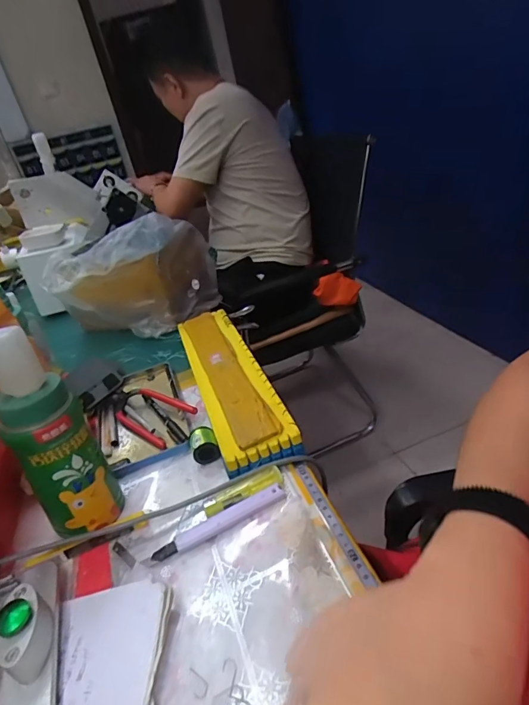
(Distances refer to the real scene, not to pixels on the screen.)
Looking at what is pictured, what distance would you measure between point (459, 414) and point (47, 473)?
4.518ft

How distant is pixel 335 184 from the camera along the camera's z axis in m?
1.039

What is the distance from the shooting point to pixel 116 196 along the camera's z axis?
864mm

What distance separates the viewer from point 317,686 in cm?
19.6

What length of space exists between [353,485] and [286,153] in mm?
966

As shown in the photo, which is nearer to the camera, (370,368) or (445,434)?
(445,434)

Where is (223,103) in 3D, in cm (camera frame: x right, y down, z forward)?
(-9.3, -57.0, 99.7)

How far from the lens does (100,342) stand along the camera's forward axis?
2.529 feet

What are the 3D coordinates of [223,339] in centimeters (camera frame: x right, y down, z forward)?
(-5.9, -1.9, 61.6)

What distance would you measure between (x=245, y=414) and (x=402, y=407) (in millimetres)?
1129

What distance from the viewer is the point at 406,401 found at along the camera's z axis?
1493mm

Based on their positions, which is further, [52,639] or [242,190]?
[242,190]

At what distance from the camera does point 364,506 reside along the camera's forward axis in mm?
1258

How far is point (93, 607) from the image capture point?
0.332 metres

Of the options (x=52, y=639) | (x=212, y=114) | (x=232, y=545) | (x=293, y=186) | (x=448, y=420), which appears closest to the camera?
(x=52, y=639)

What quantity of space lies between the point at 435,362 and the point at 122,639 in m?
1.508

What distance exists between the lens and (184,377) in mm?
610

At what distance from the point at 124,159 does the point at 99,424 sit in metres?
2.473

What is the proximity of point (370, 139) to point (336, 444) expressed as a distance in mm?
909

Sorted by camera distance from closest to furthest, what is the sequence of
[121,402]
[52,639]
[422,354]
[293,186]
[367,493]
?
1. [52,639]
2. [121,402]
3. [293,186]
4. [367,493]
5. [422,354]

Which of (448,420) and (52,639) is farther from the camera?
(448,420)

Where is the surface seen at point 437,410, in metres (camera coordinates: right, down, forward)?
(0.583, 0.196, 1.468)

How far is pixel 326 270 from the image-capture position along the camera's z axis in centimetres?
112.3
